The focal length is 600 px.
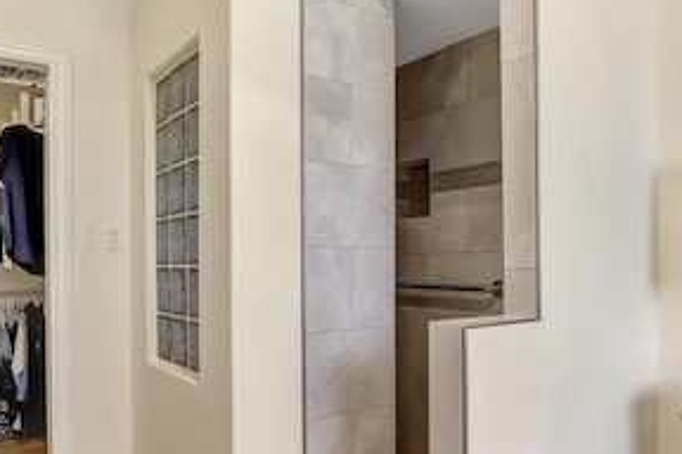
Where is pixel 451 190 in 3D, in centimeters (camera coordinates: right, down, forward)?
(56, -17, 290)

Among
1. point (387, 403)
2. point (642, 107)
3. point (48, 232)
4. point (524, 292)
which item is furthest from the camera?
point (48, 232)

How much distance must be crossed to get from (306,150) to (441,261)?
1.09m

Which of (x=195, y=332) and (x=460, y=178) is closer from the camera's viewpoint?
(x=195, y=332)

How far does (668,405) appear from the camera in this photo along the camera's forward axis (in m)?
1.86

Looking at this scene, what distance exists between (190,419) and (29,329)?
2109 millimetres

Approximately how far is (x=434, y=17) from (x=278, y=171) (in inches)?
40.9

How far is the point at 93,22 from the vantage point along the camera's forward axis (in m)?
2.91

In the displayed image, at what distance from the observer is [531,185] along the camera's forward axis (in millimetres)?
1565

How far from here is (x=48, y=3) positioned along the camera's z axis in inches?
111

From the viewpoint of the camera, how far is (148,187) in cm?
280

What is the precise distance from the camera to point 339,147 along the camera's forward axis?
2.20m

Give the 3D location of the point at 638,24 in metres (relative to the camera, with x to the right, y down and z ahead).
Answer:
(0.98, -0.66, 1.89)

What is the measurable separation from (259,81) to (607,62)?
1.11 meters

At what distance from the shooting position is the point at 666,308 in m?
1.87

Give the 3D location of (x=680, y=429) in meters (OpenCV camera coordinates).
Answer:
(1.13, 0.67, 1.82)

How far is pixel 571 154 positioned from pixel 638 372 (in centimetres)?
77

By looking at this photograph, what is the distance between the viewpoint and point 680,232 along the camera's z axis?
6.05 feet

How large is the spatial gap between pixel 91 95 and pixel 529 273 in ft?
7.19

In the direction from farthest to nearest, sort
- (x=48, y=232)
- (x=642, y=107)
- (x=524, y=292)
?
(x=48, y=232), (x=642, y=107), (x=524, y=292)

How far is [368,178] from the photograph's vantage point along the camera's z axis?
226 centimetres

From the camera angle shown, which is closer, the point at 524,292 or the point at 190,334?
the point at 524,292

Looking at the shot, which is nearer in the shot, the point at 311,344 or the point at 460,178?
the point at 311,344
